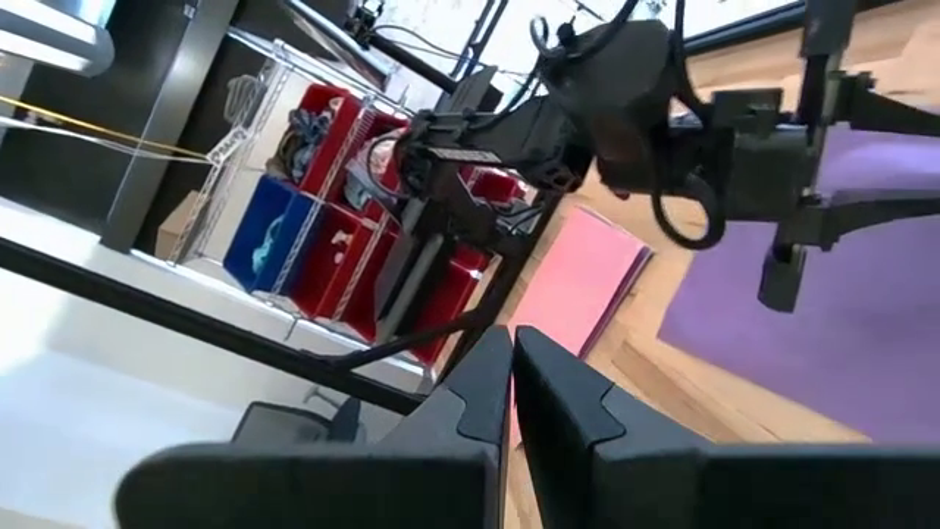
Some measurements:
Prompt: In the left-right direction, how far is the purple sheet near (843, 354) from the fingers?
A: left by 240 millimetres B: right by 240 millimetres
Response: B: right by 240 millimetres

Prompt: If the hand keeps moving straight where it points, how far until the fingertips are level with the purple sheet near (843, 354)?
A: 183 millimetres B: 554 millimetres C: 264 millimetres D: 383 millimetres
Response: A: 183 millimetres

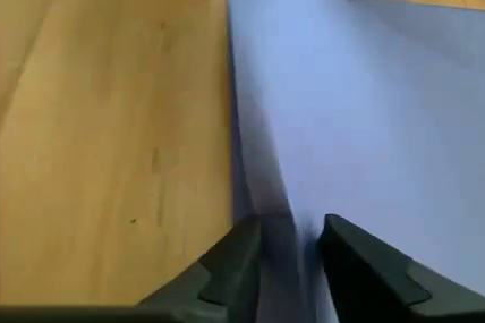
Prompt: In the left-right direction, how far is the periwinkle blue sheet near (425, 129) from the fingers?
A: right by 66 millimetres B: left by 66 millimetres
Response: A: right by 66 millimetres

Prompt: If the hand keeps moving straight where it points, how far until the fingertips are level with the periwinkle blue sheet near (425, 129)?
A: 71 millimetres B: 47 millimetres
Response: A: 71 millimetres

